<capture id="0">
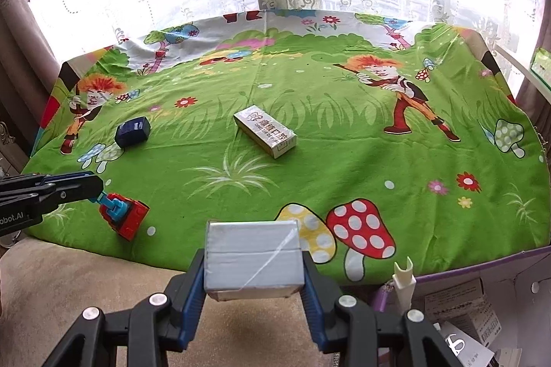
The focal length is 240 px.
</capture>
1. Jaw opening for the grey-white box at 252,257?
4.4 cm.
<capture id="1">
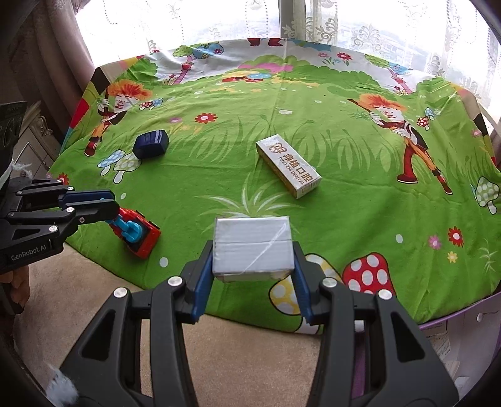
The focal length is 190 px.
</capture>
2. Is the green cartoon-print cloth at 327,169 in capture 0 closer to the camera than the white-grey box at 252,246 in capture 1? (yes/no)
No.
